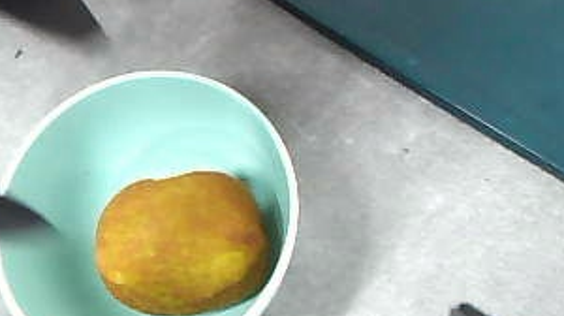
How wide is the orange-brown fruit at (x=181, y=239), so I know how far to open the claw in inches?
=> 2.6 inches
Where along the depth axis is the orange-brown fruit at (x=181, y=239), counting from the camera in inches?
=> 12.6 inches
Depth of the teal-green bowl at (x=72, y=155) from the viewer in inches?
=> 14.2 inches
